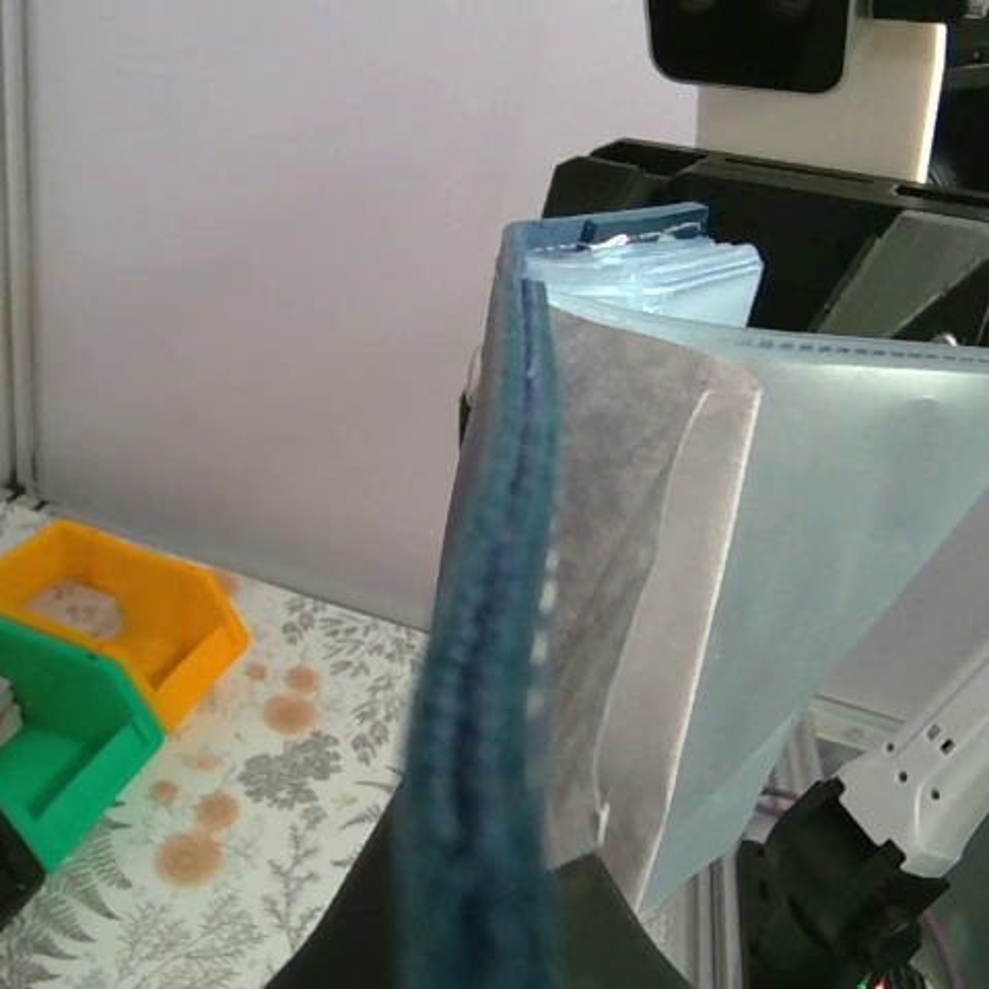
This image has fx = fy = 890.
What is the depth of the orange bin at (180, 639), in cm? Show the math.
Real size ≈ 18.4 cm
Edge pixels: (20, 545), (221, 672)
Apparent size = sqrt((221 - 20)^2 + (672 - 545)^2) = 238 px
Depth = focal length * real size / apparent size = 890 * 18.4 / 238 = 68.8 cm
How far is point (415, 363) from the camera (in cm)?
78.0
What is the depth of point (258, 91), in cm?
70.9
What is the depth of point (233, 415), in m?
0.84
